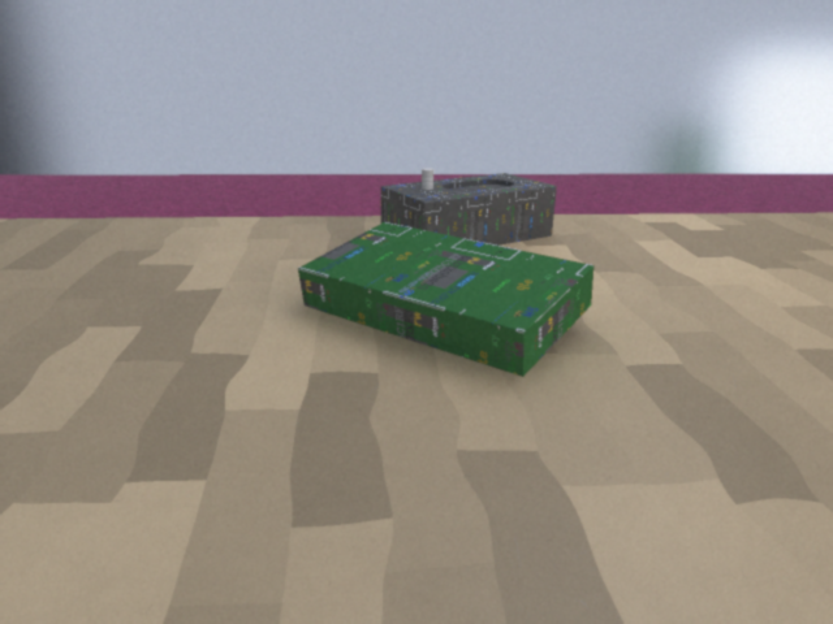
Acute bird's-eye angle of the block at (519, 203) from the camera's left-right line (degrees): 32 deg
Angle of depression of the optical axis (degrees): 22 deg
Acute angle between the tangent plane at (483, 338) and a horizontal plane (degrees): 82 deg
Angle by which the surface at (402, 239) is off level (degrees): 8 deg
